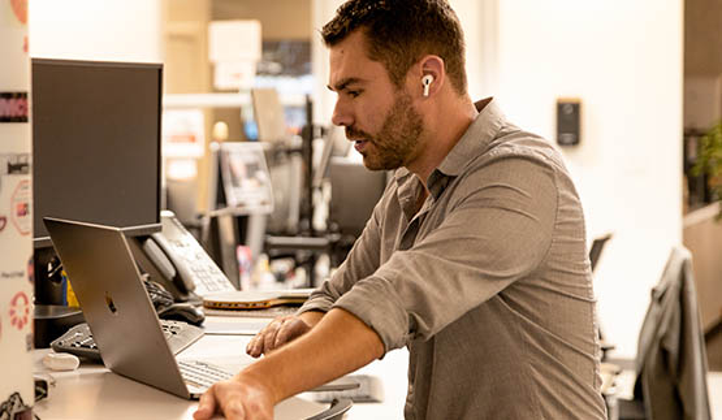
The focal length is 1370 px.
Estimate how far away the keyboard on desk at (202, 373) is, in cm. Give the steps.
Opposite edges: (178, 363), (231, 376)
True span ≈ 8.3 cm
Span in the image = sqrt((231 - 178)^2 + (376 - 363)^2) = 55 px
Depth = focal length * true span / span in the image = 1370 * 8.3 / 55 = 206.7 cm
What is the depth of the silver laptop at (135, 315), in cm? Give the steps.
Opposite edges: (51, 218), (188, 399)
True span ≈ 33.1 cm
Span in the image = sqrt((188 - 51)^2 + (399 - 218)^2) = 227 px
Depth = focal length * true span / span in the image = 1370 * 33.1 / 227 = 199.8 cm
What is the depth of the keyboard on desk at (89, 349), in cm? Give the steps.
Opposite edges: (50, 343), (202, 336)
True span ≈ 25.7 cm
Span in the image = sqrt((202 - 50)^2 + (343 - 336)^2) = 152 px
Depth = focal length * true span / span in the image = 1370 * 25.7 / 152 = 231.6 cm
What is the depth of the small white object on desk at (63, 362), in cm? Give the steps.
Opposite edges: (42, 361), (80, 361)
True span ≈ 6.0 cm
Span in the image = 80 - 42 = 38 px
Depth = focal length * true span / span in the image = 1370 * 6.0 / 38 = 216.3 cm
